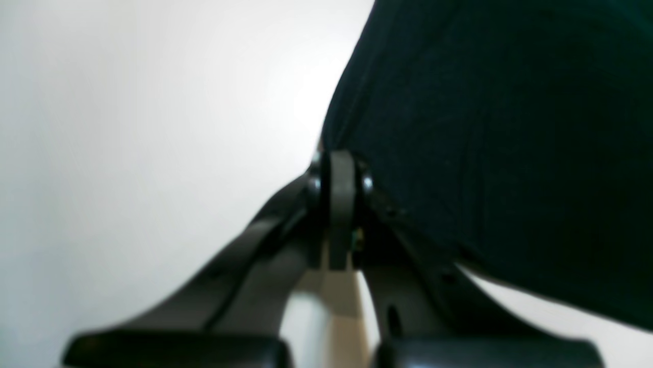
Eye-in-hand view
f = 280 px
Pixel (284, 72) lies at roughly 13.9 cm from the camera.
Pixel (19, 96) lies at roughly 12.2 cm from the camera.
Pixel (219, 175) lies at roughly 12.6 cm from the camera.
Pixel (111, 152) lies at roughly 12.2 cm from the camera.
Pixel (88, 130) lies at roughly 12.2 cm from the camera.
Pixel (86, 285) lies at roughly 11.2 cm from the camera.
